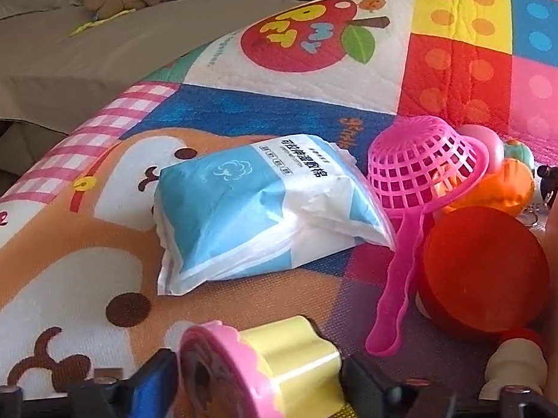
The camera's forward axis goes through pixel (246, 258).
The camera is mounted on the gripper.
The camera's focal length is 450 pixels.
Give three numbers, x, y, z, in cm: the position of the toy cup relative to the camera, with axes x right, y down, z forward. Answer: [0.0, 3.3, 10.5]
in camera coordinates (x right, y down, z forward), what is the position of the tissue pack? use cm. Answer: [-0.2, -1.7, 19.7]
